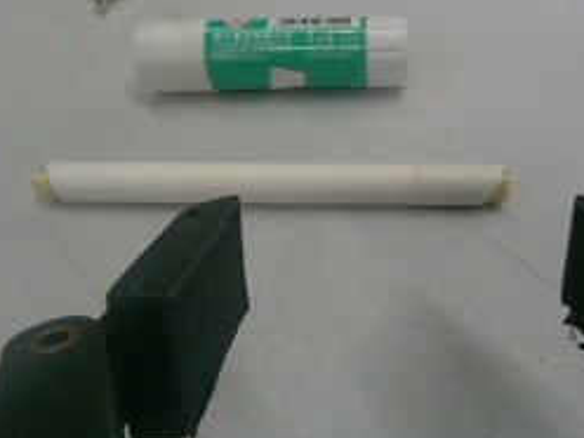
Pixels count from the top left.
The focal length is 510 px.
- the green-and-white glue stick at (x=271, y=52) / the white marker at (x=271, y=182) distance: 2.0 inches
- range to the green-and-white glue stick at (x=271, y=52): 7.1 inches
- depth reading for the spot at pixel (x=163, y=380): 2.9 inches
- the spot at pixel (x=531, y=93) depth from viewpoint: 7.1 inches
- front-most of the white marker at (x=271, y=182), the spot at pixel (x=392, y=337): the spot at pixel (x=392, y=337)
- camera depth of the spot at pixel (x=465, y=300): 5.5 inches
- closer to viewer the spot at pixel (x=154, y=128) vs the spot at pixel (x=403, y=281): the spot at pixel (x=403, y=281)
- direct distance the spot at pixel (x=531, y=93)–the spot at pixel (x=465, y=300): 3.6 inches
